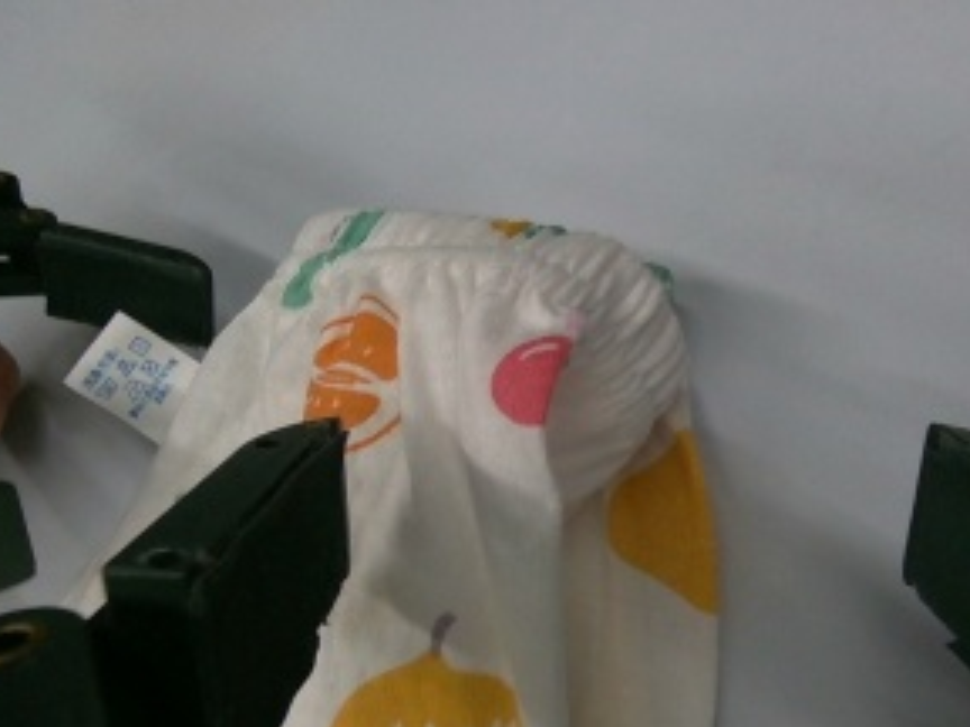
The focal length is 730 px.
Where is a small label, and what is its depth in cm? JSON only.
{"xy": [133, 375], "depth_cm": 17.1}
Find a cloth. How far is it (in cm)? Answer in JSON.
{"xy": [510, 688], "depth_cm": 9.8}
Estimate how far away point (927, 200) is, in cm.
14.1
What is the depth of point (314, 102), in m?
0.23
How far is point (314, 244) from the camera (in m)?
0.15
